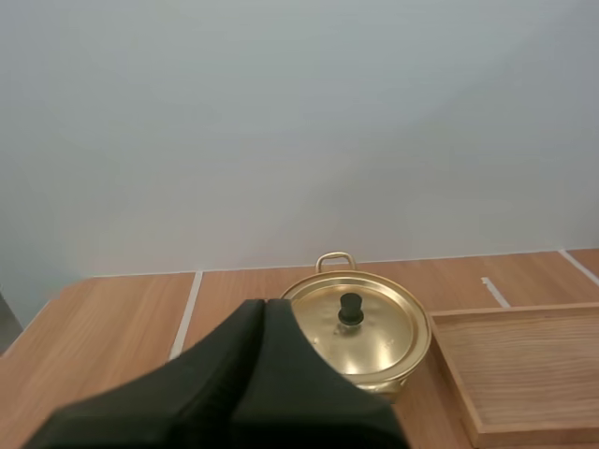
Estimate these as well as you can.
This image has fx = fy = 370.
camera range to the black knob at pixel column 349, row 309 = 0.378 meters
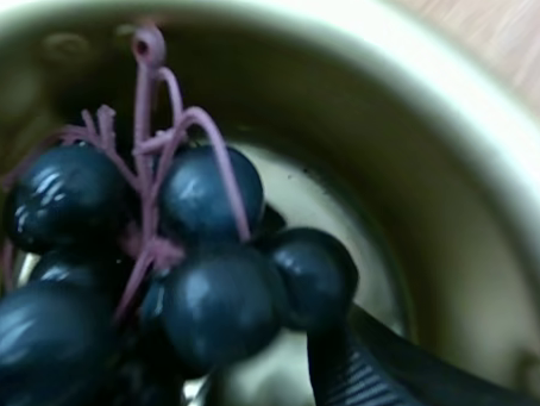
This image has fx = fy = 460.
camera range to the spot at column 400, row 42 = 0.073 meters
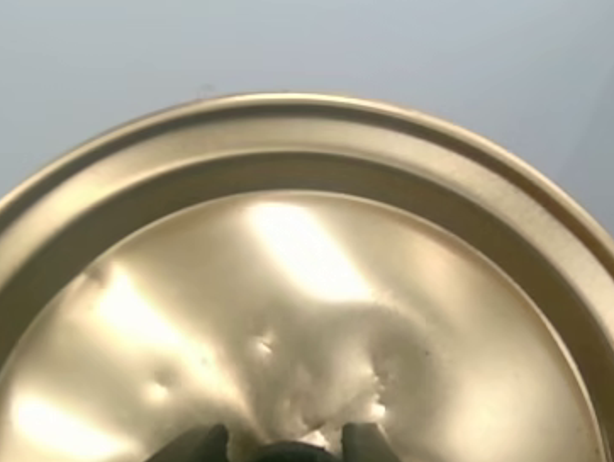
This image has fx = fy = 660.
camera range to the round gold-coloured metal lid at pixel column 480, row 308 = 0.138 meters
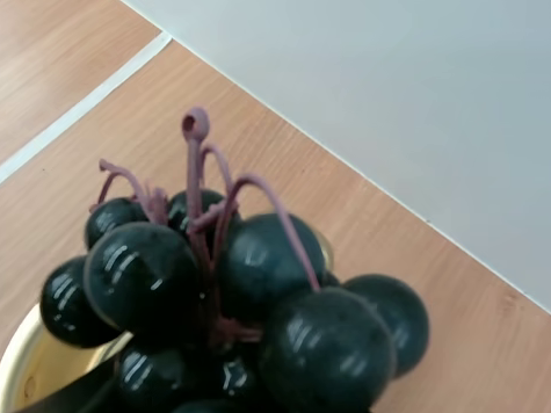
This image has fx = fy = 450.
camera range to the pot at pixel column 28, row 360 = 0.209 meters
